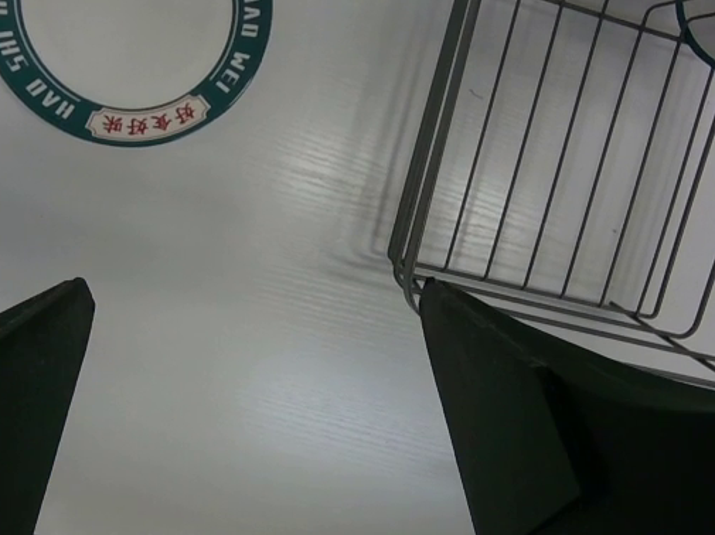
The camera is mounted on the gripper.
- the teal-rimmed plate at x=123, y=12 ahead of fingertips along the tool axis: 24.9 centimeters
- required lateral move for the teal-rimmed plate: left
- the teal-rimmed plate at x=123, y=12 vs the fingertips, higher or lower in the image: higher
